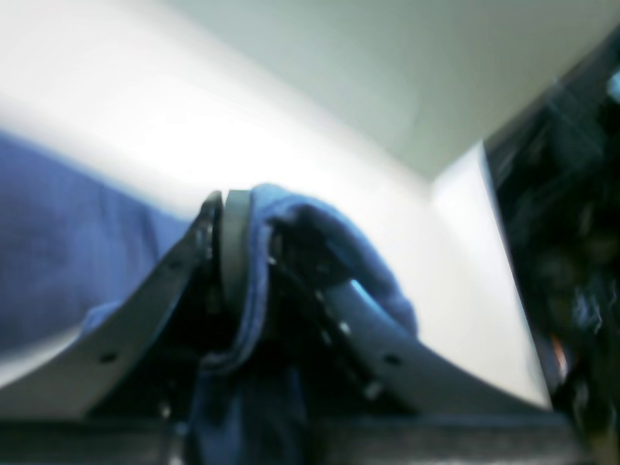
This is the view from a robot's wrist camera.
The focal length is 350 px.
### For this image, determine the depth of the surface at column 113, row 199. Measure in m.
0.289 m

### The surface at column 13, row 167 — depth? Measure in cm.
25.5 cm

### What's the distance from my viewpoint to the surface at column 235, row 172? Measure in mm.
397 mm

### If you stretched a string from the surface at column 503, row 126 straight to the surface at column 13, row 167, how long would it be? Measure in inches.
23.5 in

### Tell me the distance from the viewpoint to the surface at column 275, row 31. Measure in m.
0.486 m

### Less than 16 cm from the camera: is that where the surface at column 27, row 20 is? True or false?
False

